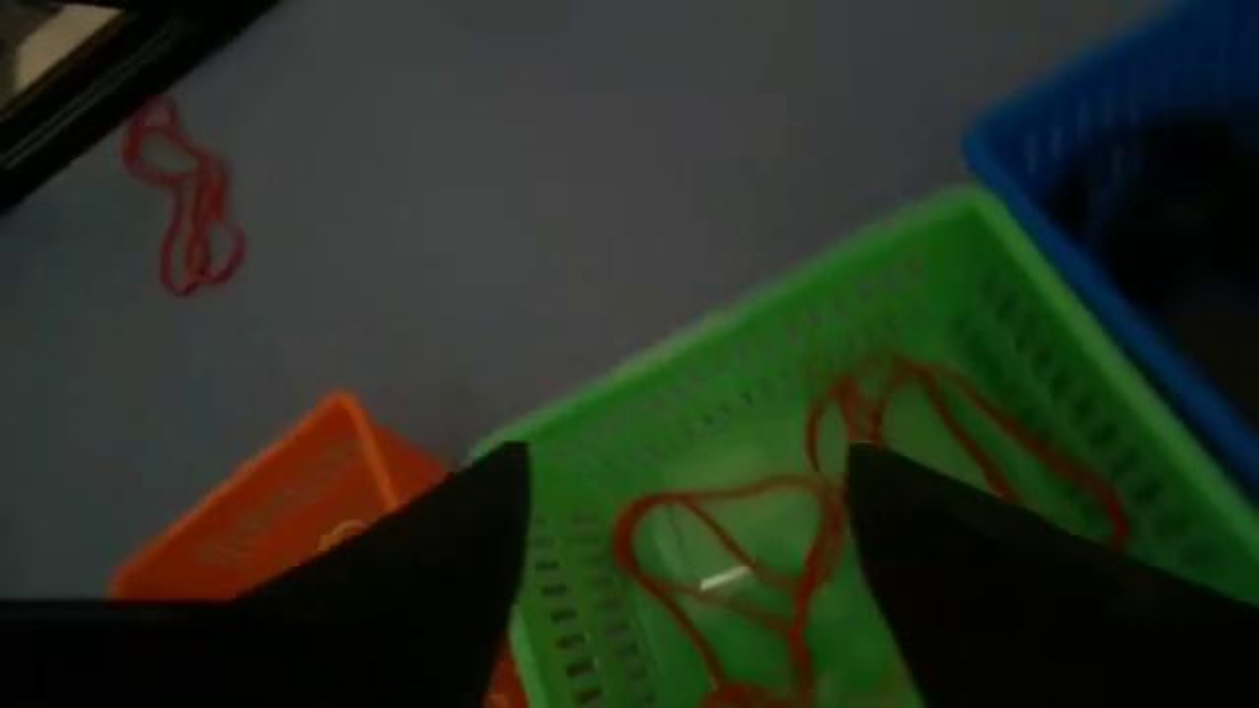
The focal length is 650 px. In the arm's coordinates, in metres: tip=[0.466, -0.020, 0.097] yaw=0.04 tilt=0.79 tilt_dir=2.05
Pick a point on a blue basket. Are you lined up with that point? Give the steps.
Blue basket: at (1173, 69)
Going straight down, the gripper lands at: (800, 521)
Gap right in the picture ≈ 0.107 m
Gap up in the picture ≈ 0.105 m
Picture right, in the arm's axes = (cos(yaw), sin(yaw)) = (cos(0.04), sin(0.04)) = (0.999, 0.040)
Picture up, in the arm's axes = (-sin(yaw), cos(yaw)) = (-0.040, 0.999)
Move = gap right × picture right + gap up × picture up = 0.107 × (0.999, 0.040) + 0.105 × (-0.040, 0.999) = (0.103, 0.109) m
Target = tip + move = (0.466, -0.020) + (0.103, 0.109) = (0.569, 0.089) m
Distance to move = √(0.103² + 0.109²) = 0.150 m
Lined up (within 0.02 m)? 0.150 ≥ 0.02, so no
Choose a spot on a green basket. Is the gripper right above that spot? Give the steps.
Green basket: at (937, 288)
Going straight down, the gripper lands at: (800, 521)
Gap right in the picture ≈ 0.046 m
Gap up in the picture ≈ 0.060 m
Picture right, in the arm's axes = (cos(yaw), sin(yaw)) = (cos(0.04), sin(0.04)) = (0.999, 0.040)
Picture up, in the arm's axes = (-sin(yaw), cos(yaw)) = (-0.040, 0.999)
Move = gap right × picture right + gap up × picture up = 0.046 × (0.999, 0.040) + 0.060 × (-0.040, 0.999) = (0.044, 0.062) m
Target = tip + move = (0.466, -0.020) + (0.044, 0.062) = (0.510, 0.042) m
Distance to move = √(0.044² + 0.062²) = 0.076 m
Lined up (within 0.02 m)? 0.076 ≥ 0.02, so no
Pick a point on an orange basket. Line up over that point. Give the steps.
Orange basket: at (339, 472)
Going straight down, the gripper lands at: (800, 521)
Gap right in the picture ≈ -0.149 m
Gap up in the picture ≈ 0.017 m
Picture right, in the arm's axes = (cos(yaw), sin(yaw)) = (cos(0.04), sin(0.04)) = (0.999, 0.040)
Picture up, in the arm's axes = (-sin(yaw), cos(yaw)) = (-0.040, 0.999)
Move = gap right × picture right + gap up × picture up = -0.149 × (0.999, 0.040) + 0.017 × (-0.040, 0.999) = (-0.150, 0.011) m
Target = tip + move = (0.466, -0.020) + (-0.150, 0.011) = (0.316, -0.009) m
Distance to move = √((-0.150)² + 0.011²) = 0.150 m
Already lined up (within 0.02 m)? 0.150 ≥ 0.02, so no
